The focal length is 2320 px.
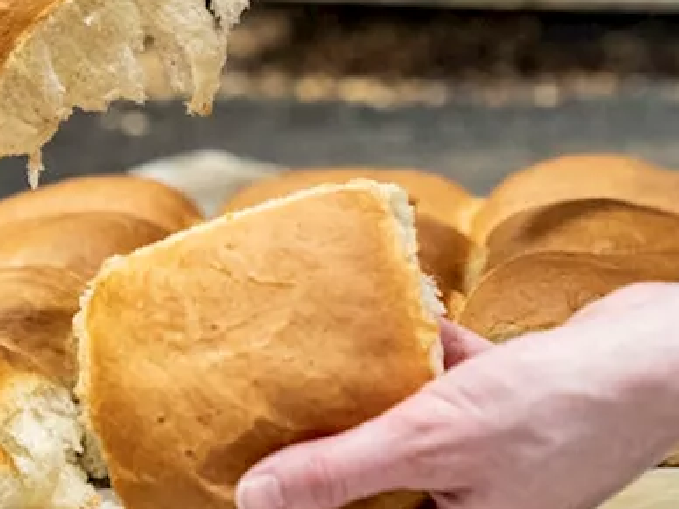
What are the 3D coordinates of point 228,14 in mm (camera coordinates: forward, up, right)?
(1859, 193, -89)

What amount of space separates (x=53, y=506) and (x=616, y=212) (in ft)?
2.01

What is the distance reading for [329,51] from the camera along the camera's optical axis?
3.41 meters

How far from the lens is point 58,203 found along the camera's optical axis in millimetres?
2318

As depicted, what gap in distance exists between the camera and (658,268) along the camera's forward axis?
1.95 meters

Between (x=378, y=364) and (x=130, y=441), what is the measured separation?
0.18 m

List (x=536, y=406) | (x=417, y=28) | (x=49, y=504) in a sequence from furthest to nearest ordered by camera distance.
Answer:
1. (x=417, y=28)
2. (x=49, y=504)
3. (x=536, y=406)

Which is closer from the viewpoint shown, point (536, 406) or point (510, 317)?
point (536, 406)

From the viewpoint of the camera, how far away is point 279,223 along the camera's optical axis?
1.58 m

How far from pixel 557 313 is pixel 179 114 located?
52.5 inches

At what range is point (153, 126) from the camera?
10.0 feet

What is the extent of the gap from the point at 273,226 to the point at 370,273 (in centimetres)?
7

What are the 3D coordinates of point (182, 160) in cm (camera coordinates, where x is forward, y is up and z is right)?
(273, 11, -18)

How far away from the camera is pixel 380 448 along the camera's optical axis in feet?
4.89

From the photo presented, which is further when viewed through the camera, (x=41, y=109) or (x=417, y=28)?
(x=417, y=28)

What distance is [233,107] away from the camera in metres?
3.16

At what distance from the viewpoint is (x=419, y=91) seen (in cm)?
320

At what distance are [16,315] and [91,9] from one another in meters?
0.30

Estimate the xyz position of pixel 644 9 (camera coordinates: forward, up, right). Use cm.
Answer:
(339, 36, 44)

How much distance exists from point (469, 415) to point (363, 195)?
7.4 inches

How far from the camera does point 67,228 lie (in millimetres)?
2163

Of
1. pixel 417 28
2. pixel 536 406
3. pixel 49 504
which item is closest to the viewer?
pixel 536 406

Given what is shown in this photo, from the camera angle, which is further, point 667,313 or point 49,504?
point 49,504
